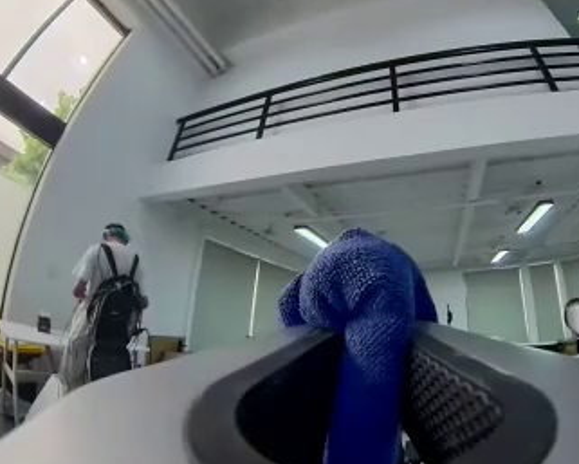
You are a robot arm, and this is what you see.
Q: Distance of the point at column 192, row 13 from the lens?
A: 3.5 metres from the camera.
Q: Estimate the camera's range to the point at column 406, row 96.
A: Its depth is about 2.2 metres.
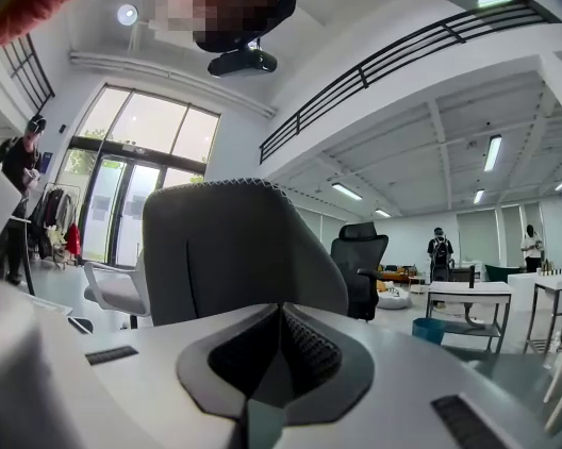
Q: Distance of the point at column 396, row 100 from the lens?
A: 1.3 metres from the camera.
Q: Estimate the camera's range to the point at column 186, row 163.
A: Its depth is about 3.4 metres.
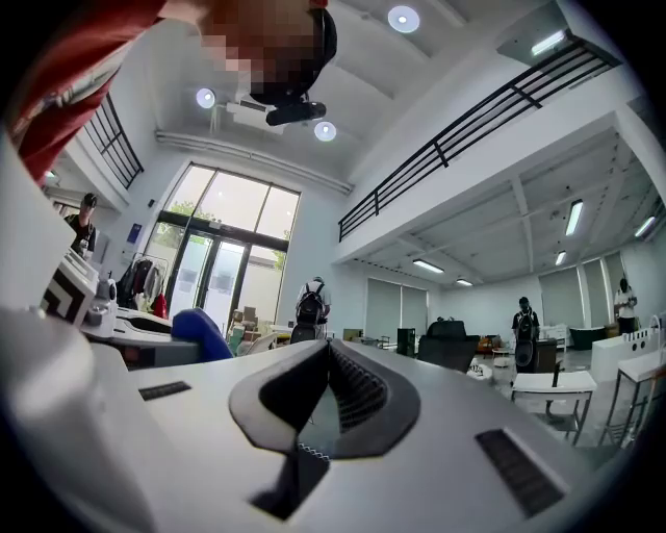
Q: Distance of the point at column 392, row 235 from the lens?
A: 2.5 metres from the camera.
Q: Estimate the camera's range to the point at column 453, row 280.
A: Its depth is about 5.2 metres.
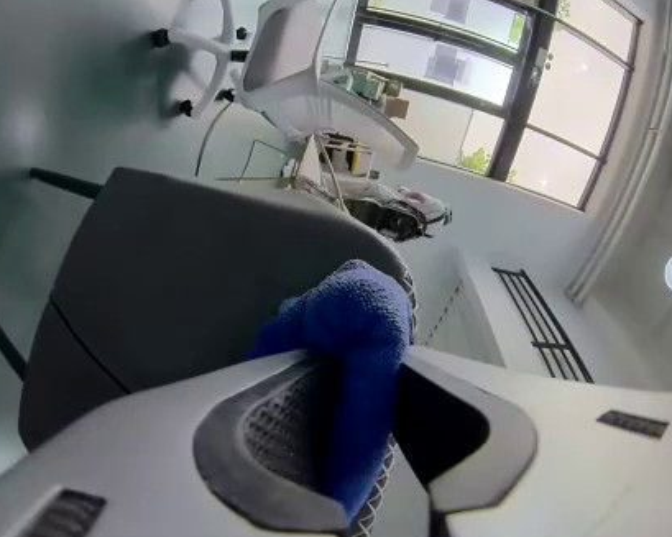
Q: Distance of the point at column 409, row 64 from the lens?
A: 2.5 metres from the camera.
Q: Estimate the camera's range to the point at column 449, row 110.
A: Its depth is about 2.8 metres.
